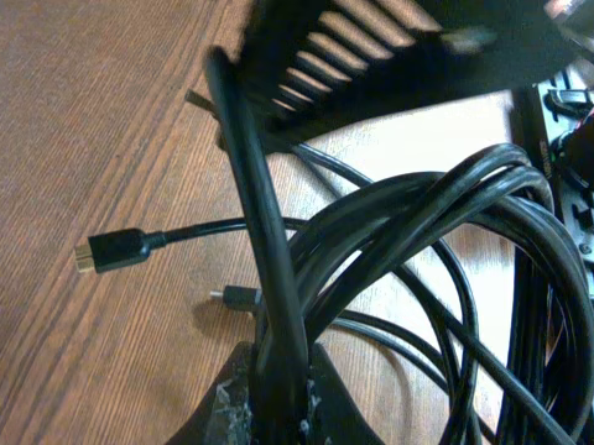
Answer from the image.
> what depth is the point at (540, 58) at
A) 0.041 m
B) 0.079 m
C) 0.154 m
B)
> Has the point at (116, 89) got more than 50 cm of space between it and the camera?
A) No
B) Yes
A)
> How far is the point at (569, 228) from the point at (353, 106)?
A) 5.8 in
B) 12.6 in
B)
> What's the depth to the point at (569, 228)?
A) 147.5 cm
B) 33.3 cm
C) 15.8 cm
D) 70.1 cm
B)
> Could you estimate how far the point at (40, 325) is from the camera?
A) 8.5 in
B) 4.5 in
A)
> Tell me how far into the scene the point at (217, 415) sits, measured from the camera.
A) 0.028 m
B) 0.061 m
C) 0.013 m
B)
